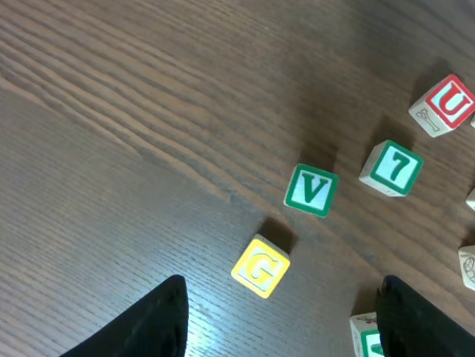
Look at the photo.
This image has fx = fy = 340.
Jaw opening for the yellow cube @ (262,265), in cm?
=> 3.0 centimeters
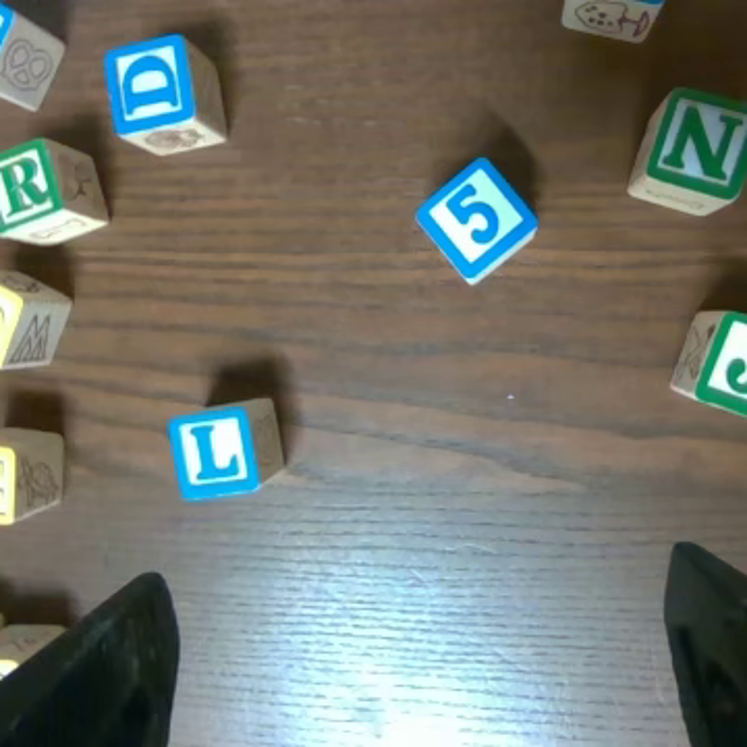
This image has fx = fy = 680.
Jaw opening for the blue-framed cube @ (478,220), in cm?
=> 2.9 centimeters
